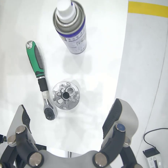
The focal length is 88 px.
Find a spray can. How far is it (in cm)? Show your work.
Pixel: (71, 32)
Endpoints: (54, 27), (85, 26)
Size in the image = √((85 − 54)² + (27 − 26)²) = 31 px
Real size ≈ 4.3 cm
Distance = focal length × real size ÷ size in the image = 88 × 4.3 ÷ 31 = 12.2 cm
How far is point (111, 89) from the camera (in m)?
0.21
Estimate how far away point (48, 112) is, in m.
0.23
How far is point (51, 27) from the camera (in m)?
0.21
